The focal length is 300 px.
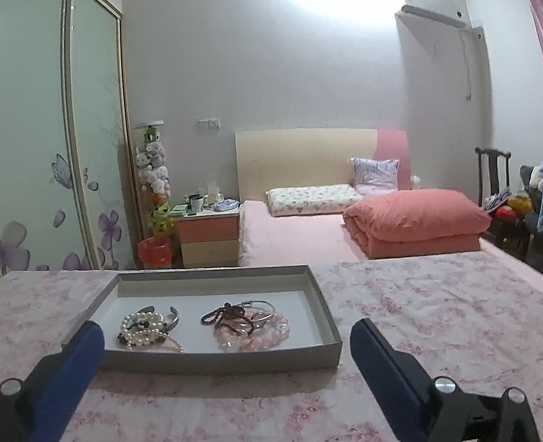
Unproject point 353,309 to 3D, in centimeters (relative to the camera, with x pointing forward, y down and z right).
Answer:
(40.8, 12.4, 12.1)

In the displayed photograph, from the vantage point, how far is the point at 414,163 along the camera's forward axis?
246.1cm

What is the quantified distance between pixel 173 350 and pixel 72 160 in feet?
5.067

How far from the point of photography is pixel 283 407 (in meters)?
0.243

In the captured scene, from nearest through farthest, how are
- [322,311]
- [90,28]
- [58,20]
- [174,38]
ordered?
[322,311], [58,20], [90,28], [174,38]

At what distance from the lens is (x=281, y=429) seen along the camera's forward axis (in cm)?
21.7

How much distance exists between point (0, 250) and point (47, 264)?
34.7 cm

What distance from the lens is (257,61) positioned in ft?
7.116

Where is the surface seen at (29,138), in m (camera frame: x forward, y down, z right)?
(1.013, -0.416, -1.097)

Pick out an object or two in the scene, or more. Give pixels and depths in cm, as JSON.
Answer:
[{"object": "shallow grey tray", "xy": [325, 316], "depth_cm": 36.3}]

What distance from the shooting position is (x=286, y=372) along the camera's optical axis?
0.291 meters

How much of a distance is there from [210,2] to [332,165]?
171.8 cm

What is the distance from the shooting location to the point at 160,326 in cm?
34.4

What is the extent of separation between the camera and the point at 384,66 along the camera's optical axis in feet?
7.370

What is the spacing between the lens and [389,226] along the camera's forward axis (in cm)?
123.6

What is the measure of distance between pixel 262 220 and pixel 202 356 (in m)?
1.626

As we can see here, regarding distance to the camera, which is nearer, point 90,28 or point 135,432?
point 135,432

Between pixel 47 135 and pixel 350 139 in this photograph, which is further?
pixel 350 139
